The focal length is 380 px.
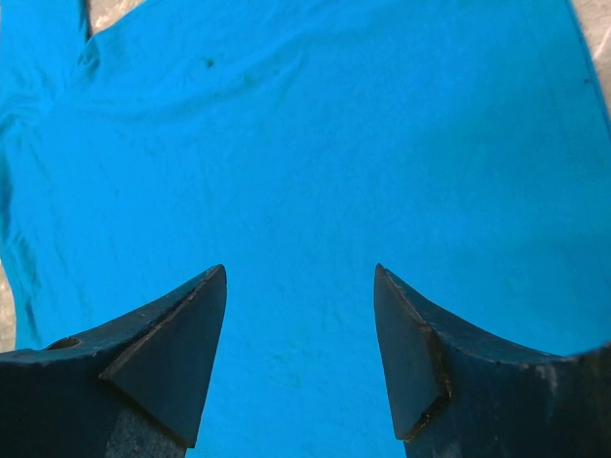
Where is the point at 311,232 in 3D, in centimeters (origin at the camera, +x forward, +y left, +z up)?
(29.3, -0.5, -0.3)

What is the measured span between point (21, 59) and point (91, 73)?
12.7 cm

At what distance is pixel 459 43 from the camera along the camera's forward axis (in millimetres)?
239

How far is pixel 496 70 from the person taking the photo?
0.755ft

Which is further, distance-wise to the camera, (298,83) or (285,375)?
(285,375)

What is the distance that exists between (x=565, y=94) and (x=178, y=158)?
0.972ft

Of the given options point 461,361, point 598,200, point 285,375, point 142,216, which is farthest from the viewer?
point 142,216

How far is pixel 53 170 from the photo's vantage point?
1.422ft

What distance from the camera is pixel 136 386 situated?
0.250 feet

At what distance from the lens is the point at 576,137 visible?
0.21 metres

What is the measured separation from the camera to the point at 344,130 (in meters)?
0.28

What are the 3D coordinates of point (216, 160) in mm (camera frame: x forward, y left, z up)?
(329, 76, 59)

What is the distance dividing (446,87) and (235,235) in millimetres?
196

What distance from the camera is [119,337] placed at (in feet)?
0.26

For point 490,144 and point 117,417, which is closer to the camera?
point 117,417

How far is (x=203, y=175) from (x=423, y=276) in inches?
7.99

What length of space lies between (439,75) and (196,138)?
20.6 cm

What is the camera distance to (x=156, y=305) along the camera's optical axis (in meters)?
0.10

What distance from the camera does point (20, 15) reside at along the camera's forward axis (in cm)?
44.3

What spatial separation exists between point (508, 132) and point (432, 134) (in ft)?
0.15

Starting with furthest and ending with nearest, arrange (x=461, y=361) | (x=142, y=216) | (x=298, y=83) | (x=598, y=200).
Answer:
(x=142, y=216) > (x=298, y=83) > (x=598, y=200) > (x=461, y=361)

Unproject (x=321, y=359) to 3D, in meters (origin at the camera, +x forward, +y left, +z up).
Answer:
(0.295, -0.012, -0.100)

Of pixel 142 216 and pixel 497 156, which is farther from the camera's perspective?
pixel 142 216
